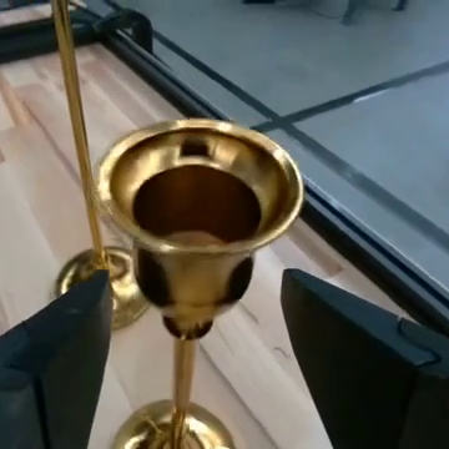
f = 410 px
Lining my fingers up with the slim gold candle stick holder at (82, 262) takes a sideways move of 7.0 centimeters left.
Only counting the approach direction, the slim gold candle stick holder at (82, 262) is forward of the fingertip plane by 16.6 centimeters.
